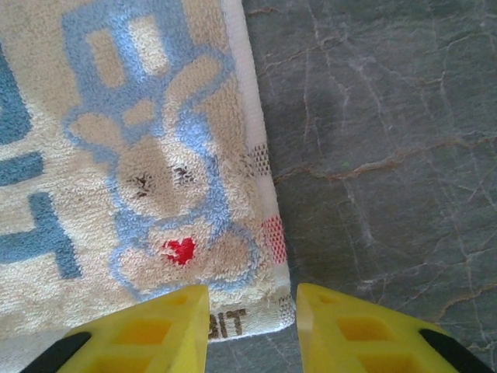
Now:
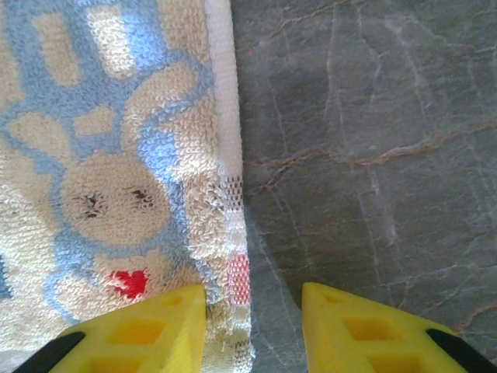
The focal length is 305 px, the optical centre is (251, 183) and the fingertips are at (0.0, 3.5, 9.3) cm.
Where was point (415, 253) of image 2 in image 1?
[389, 253]
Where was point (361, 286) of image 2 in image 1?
[345, 283]
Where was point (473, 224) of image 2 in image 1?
[438, 227]
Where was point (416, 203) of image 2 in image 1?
[387, 209]
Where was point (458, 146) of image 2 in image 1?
[419, 160]
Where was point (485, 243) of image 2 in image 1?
[450, 243]
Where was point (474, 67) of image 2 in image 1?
[425, 95]
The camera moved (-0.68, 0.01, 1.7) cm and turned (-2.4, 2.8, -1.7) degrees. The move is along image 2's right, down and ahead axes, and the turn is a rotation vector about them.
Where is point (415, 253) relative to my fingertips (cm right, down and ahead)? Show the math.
Same point in image 1: (389, 253)
Lens distortion: small
Corrected for the turn = (389, 253) rotated by (2.4, -2.8, 1.7) degrees = (368, 242)
Disparity in x = 368 - 415 = -47 px
Pixels from centre = 368 - 251 = 117 px
Depth = (focal length * move right - pixels from centre * move ahead) / disparity = (305 * (-0.68) - 117 * 1.7) / (-47) = (-207.4 - 198.9) / (-47) = -406.3 / (-47) = 8.6 cm
Right of the camera = (x - centre x) * depth / focal length = (415 - 251) * 8.6 / 305 = 4.6 cm
Down from the camera = (y - centre y) * depth / focal length = (253 - 183) * 8.6 / 305 = 2.0 cm
Offset = (right, down, depth) - fingertips = (4.6, 2.0, 8.6) - (0.0, 3.5, 9.3) = (4.6, -1.5, -0.7) cm
Would the fingertips close on that exact spot? maybe
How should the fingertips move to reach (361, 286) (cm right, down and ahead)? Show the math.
Same point in image 1: (345, 283)
Lens distortion: small
Corrected for the turn = (345, 283) rotated by (2.4, -2.8, 1.7) degrees = (325, 270)
Disparity in x = 325 - 361 = -36 px
Pixels from centre = 325 - 251 = 74 px
Depth = (focal length * move right - pixels from centre * move ahead) / disparity = (305 * (-0.68) - 74 * 1.7) / (-36) = (-207.4 - 125.8) / (-36) = -333.2 / (-36) = 9.3 cm
Right of the camera = (x - centre x) * depth / focal length = (361 - 251) * 9.3 / 305 = 3.4 cm
Down from the camera = (y - centre y) * depth / focal length = (286 - 183) * 9.3 / 305 = 3.1 cm
Offset = (right, down, depth) - fingertips = (3.4, 3.1, 9.3) - (0.0, 3.5, 9.3) = (3.4, -0.4, 0.0) cm
Would the fingertips close on that exact spot? maybe
